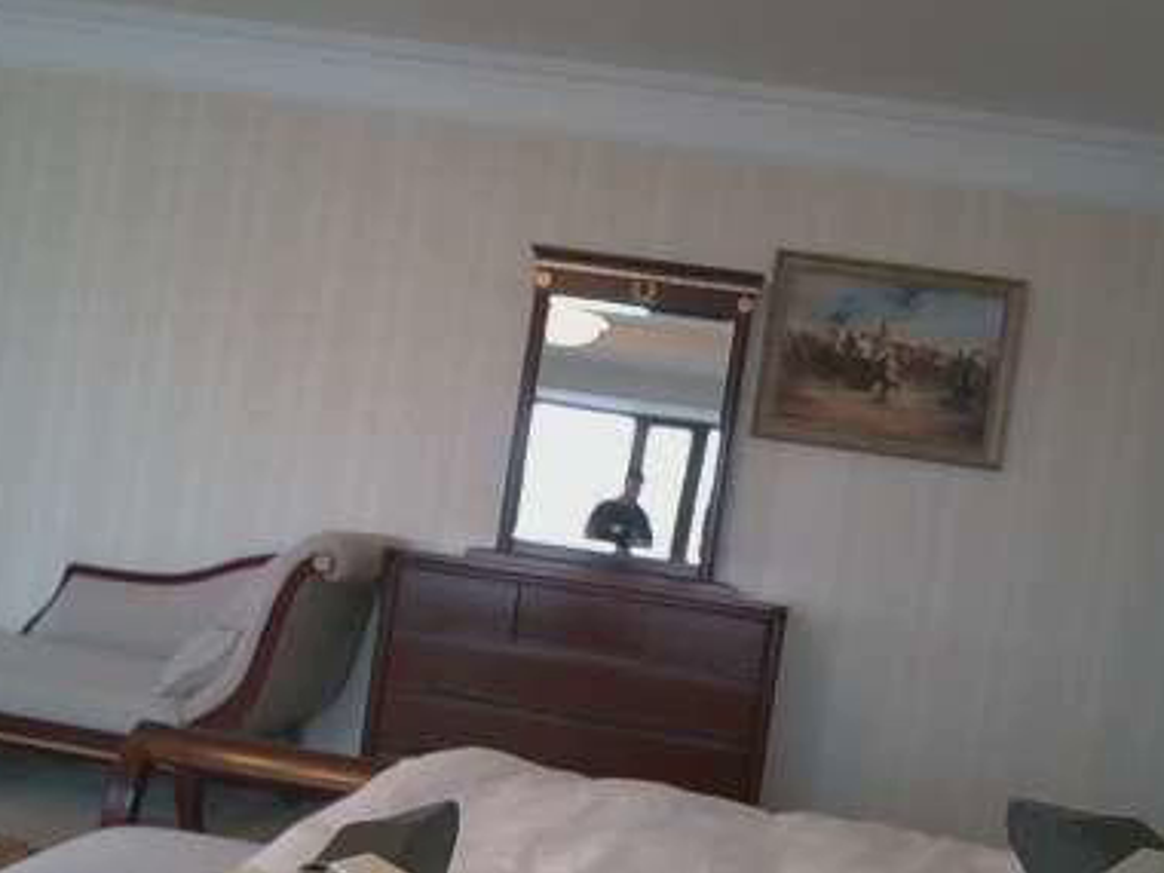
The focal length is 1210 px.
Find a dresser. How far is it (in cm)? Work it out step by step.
Pixel: (608, 672)
Opposite edges: (378, 649), (774, 696)
Size in pixels = √((774 − 378)² + (696 − 649)²) = 399 px
Actual size ≈ 109.3 cm
Depth = focal length × actual size ÷ size in pixels = 1210 × 109.3 ÷ 399 = 331.5 cm
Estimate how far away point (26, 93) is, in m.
3.82
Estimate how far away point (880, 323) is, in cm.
368.9
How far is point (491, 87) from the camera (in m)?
3.76
